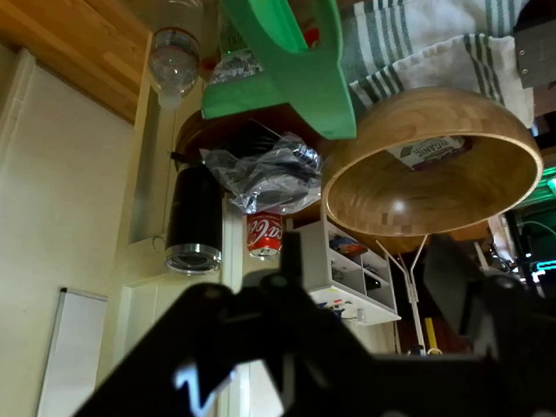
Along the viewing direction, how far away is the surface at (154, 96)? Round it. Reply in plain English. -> Roughly 1.07 m from the viewpoint.
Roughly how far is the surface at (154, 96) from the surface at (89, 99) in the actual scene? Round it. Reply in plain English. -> About 1.18 m.
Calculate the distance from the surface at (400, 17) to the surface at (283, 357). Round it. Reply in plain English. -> It's about 0.49 m.
